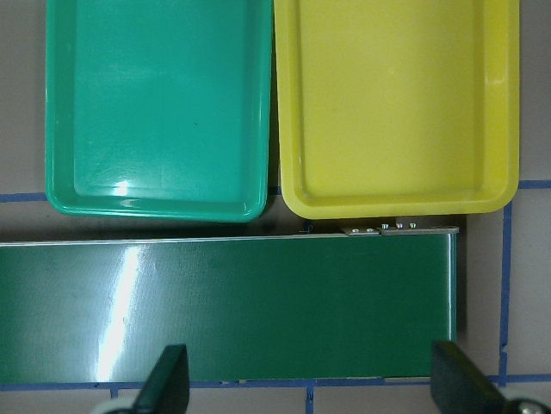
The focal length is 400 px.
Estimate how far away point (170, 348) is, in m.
0.140
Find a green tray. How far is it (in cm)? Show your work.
Location: (157, 85)
Endpoints: (46, 108), (268, 111)
Span in pixels = √((268 - 46)² + (111 - 108)²) = 222 px
Actual span ≈ 25.1 cm
Distance = focal length · actual span / span in pixels = 400 · 25.1 / 222 = 45.2 cm
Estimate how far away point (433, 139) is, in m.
0.466
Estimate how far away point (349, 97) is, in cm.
46.4
